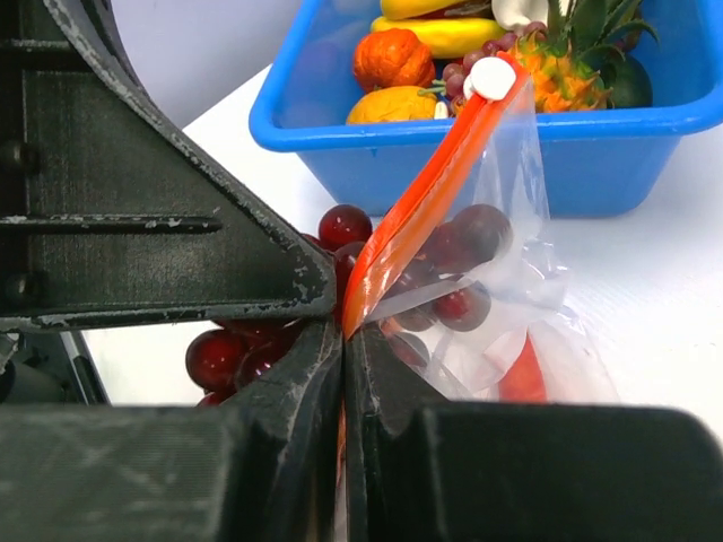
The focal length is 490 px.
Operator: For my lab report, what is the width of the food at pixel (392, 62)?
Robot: roughly 5.2 cm
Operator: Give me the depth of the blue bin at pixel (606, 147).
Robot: roughly 28.8 cm
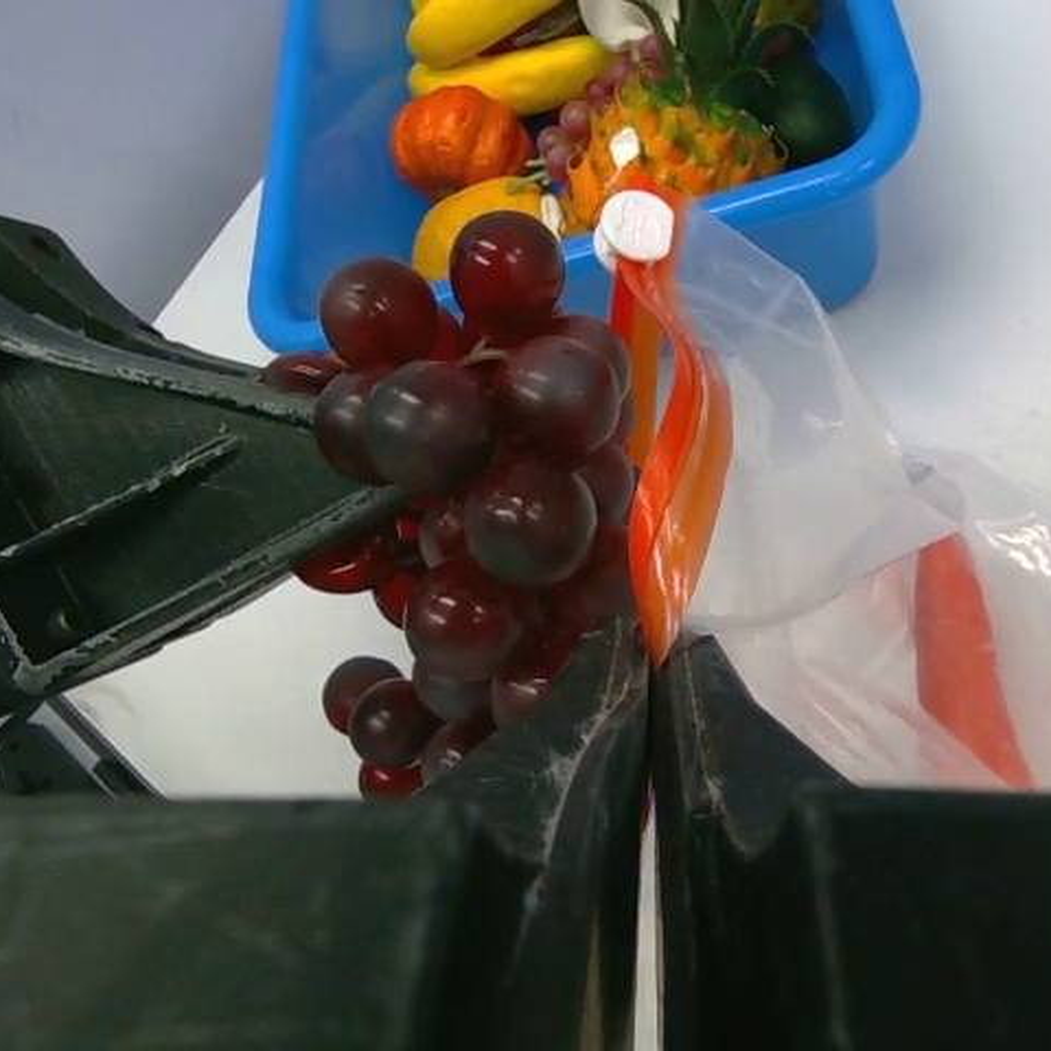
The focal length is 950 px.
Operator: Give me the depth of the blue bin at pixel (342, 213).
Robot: roughly 49.6 cm
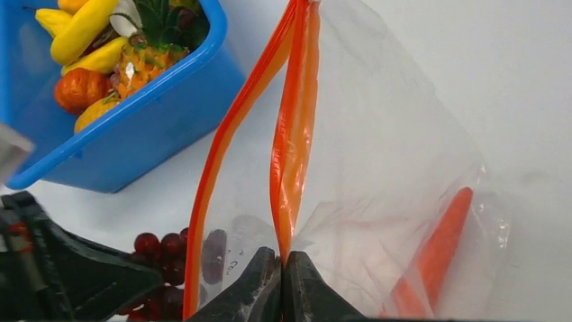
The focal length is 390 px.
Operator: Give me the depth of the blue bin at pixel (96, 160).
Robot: roughly 44.2 cm
